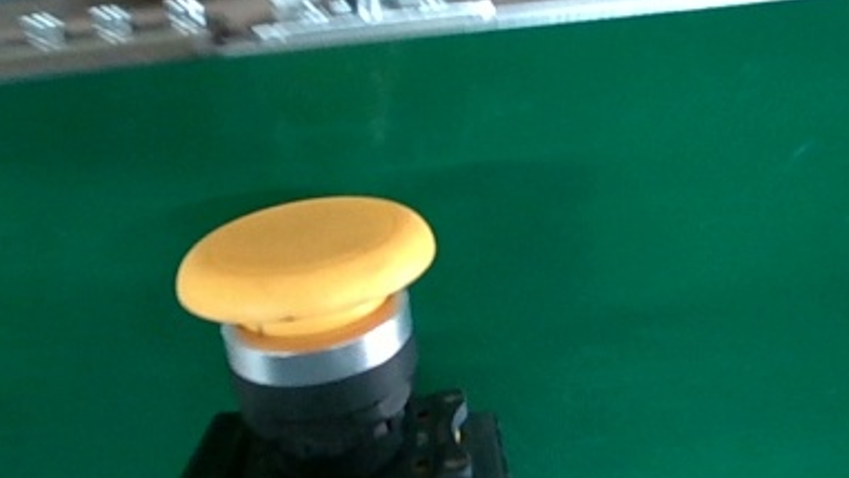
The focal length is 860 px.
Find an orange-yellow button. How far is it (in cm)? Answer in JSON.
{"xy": [296, 270], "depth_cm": 12.7}
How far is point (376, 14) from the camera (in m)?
0.173
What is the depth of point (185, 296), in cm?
12.8
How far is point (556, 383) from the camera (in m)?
0.186
